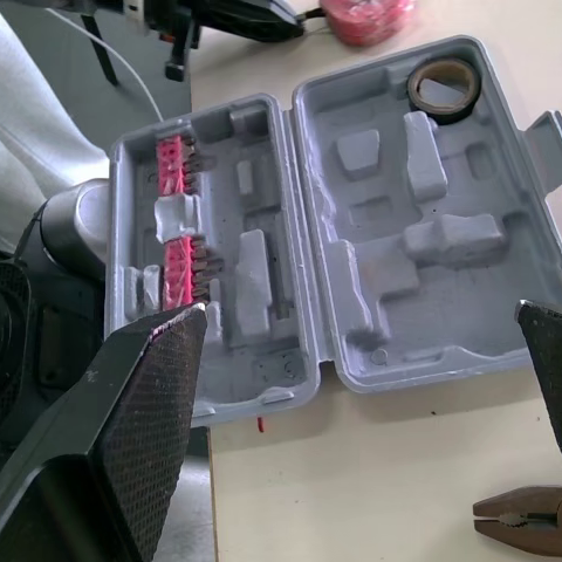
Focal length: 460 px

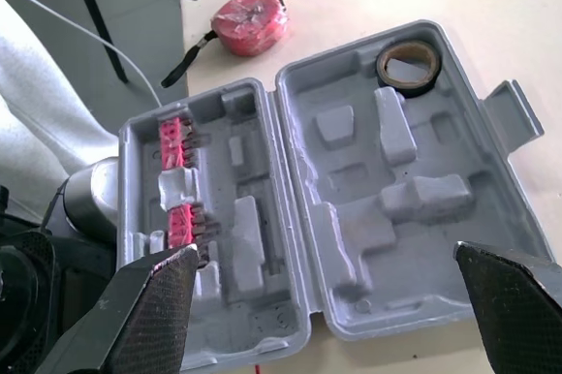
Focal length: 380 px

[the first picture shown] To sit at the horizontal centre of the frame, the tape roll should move left.
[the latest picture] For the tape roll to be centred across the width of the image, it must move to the left.
